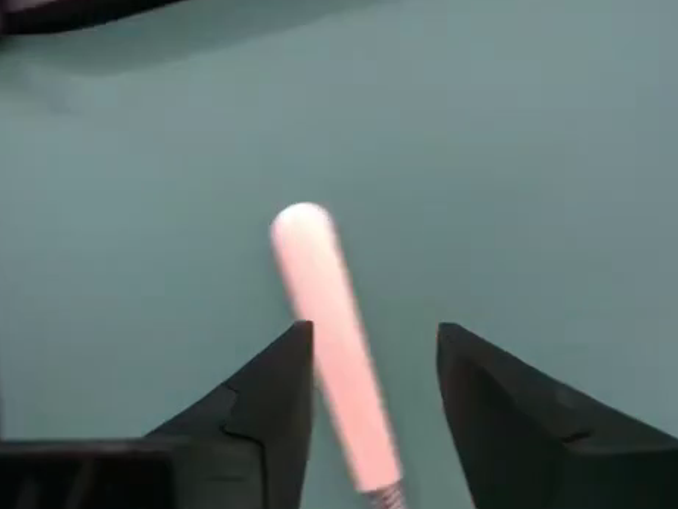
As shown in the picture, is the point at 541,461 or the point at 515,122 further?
the point at 515,122

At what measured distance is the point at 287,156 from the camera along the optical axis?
0.151 meters

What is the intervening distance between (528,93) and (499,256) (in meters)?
0.051

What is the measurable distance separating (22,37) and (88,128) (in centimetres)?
4.3

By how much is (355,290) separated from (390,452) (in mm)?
48

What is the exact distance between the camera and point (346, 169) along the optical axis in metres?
0.149

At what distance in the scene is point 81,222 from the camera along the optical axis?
0.510 ft

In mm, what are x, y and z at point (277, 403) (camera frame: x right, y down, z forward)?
(-9, 21, 67)

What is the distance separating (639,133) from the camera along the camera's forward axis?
0.464 feet

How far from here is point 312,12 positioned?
15.5cm

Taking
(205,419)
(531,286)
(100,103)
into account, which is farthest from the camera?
(100,103)

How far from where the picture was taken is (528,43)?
0.484ft

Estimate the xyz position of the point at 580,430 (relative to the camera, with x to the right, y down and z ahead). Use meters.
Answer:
(0.031, 0.023, 0.061)

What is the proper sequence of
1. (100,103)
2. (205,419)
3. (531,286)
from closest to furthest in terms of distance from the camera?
(205,419), (531,286), (100,103)

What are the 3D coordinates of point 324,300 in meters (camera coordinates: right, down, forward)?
(-0.004, 0.014, 0.142)

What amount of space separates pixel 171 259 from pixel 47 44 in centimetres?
8.9

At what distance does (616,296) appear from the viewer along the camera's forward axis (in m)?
0.137

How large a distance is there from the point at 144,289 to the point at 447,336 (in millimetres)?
99

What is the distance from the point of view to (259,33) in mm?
156

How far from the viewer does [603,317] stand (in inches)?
5.38

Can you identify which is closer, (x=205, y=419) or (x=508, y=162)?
(x=205, y=419)

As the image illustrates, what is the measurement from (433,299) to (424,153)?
0.146 feet
